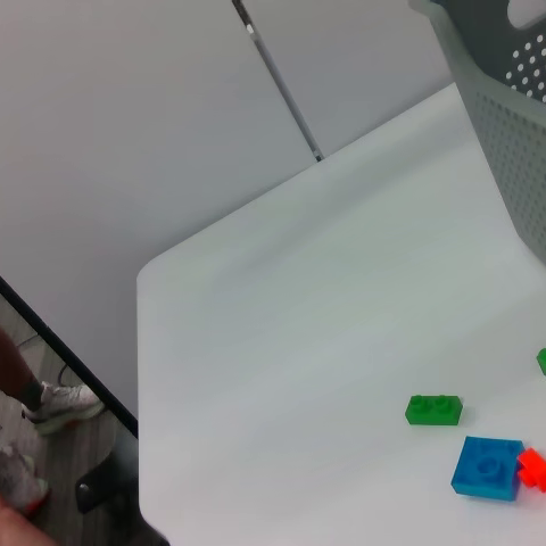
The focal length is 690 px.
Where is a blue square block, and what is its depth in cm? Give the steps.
Position in the image: (487, 466)
Edges: (457, 463), (516, 471)
Apparent size = √((516 − 457)² + (471 − 463)²) = 60 px
Real size ≈ 3.1 cm
Distance = focal length × real size ÷ apparent size = 690 × 3.1 ÷ 60 = 35.6 cm
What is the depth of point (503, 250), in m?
0.52
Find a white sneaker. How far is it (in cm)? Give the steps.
Position in the image: (65, 404)
Edges: (54, 385), (69, 424)
Apparent size = √((69 − 54)² + (424 − 385)²) = 42 px
Real size ≈ 12.0 cm
Distance = focal length × real size ÷ apparent size = 690 × 12.0 ÷ 42 = 197.1 cm
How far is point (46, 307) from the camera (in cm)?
81.6
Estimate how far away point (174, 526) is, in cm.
45.9
